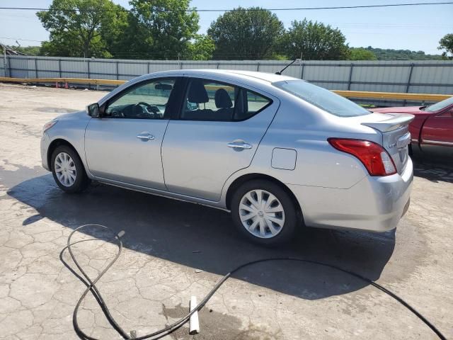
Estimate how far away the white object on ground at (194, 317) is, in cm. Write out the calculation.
Edges: (194, 295), (193, 334)
Physical size ≈ 27.5 cm
Apparent size = √((194 - 193)² + (334 - 295)²) = 39 px
Focal length ≈ 370 px
Depth = focal length · physical size / apparent size = 370 · 27.5 / 39 = 260.9 cm
